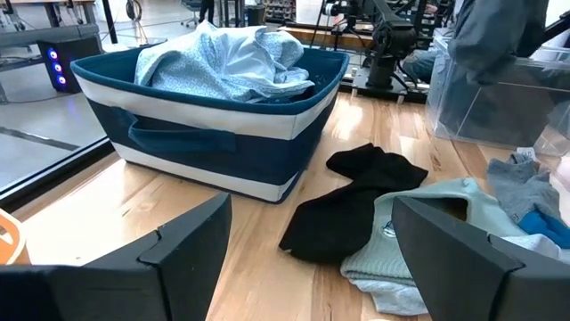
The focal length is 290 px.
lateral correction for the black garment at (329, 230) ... Right.
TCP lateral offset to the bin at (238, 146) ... Left 6 centimeters.
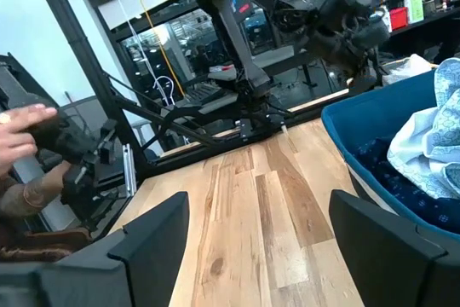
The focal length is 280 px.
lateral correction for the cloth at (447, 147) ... Right.
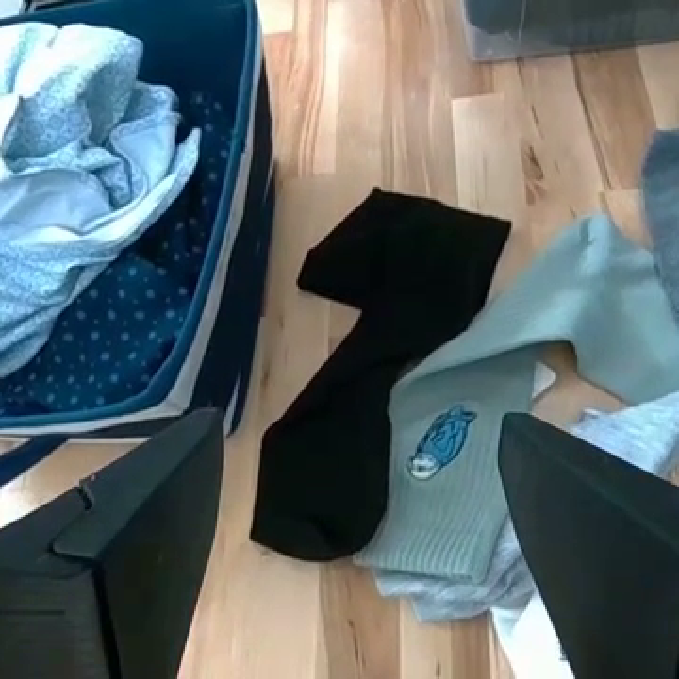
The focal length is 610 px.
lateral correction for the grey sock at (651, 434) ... Right.
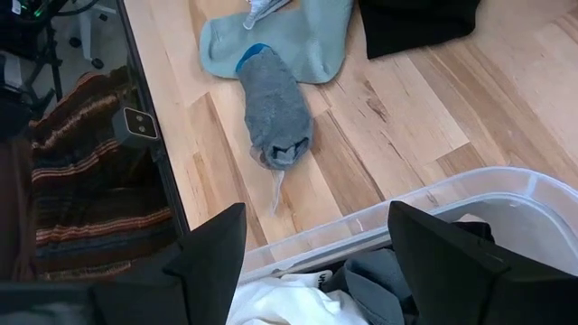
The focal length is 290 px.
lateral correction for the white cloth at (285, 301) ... Left.
